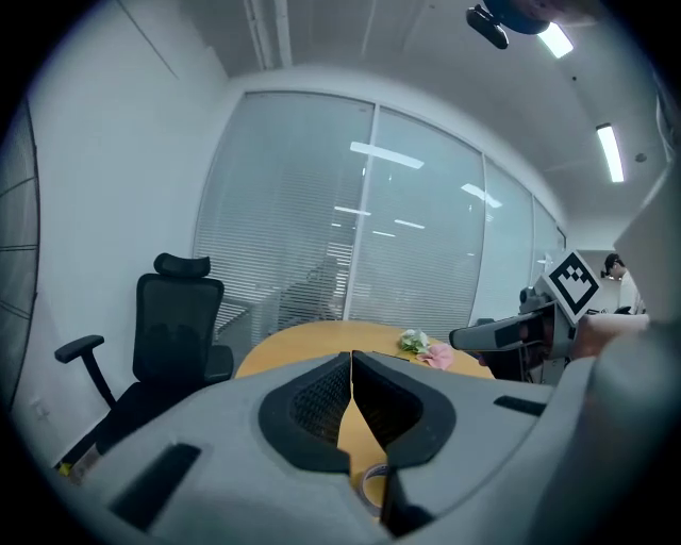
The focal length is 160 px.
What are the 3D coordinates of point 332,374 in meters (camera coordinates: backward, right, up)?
(-0.084, -0.007, -0.057)

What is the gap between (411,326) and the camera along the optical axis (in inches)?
41.48

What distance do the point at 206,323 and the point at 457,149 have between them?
2117mm

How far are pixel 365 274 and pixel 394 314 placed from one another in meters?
0.34

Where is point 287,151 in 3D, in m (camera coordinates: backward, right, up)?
(-0.847, -0.363, 0.782)

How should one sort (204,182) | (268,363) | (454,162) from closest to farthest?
(268,363) → (204,182) → (454,162)

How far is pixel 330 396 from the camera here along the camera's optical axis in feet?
0.26

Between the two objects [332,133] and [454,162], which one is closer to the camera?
[332,133]

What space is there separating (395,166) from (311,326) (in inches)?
44.61

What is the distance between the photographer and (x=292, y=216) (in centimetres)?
89.9

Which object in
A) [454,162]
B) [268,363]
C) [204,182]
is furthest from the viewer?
[454,162]

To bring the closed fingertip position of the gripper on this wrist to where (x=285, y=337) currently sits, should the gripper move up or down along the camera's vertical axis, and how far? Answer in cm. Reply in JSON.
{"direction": "down", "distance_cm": 21.6}

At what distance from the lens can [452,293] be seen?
1.08m

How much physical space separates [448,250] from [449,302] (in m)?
0.39

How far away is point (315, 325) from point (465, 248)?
3.945ft

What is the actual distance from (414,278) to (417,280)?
29mm

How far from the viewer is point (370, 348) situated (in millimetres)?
656

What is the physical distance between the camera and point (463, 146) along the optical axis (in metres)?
0.99

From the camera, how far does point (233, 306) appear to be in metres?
0.90

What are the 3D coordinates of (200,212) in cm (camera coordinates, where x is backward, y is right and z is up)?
(-79.2, -92.8, 40.0)

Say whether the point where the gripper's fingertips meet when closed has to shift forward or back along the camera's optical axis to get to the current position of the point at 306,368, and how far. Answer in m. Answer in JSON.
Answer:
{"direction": "back", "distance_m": 0.027}

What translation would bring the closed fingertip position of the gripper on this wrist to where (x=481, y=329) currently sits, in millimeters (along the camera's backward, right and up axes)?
(-35, 146, -9)

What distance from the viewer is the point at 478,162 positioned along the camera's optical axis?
3.357 ft

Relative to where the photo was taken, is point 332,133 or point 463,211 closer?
point 332,133

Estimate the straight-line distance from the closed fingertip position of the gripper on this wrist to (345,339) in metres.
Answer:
0.66

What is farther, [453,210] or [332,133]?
[453,210]

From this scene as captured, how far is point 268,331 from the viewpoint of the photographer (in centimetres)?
94.8
